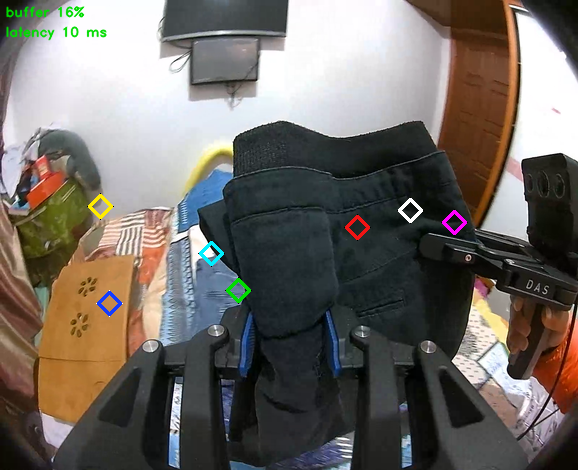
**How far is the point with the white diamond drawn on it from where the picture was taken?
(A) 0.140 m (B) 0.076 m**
(A) 0.140 m

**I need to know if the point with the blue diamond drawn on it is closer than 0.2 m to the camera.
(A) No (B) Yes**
(A) No

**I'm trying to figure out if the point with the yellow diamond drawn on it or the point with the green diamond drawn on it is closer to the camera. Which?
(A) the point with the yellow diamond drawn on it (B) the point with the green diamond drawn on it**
(B) the point with the green diamond drawn on it

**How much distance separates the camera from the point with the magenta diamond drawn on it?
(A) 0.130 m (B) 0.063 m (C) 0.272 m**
(A) 0.130 m

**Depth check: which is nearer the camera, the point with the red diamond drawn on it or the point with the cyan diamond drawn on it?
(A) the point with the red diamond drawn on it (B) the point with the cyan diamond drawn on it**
(A) the point with the red diamond drawn on it

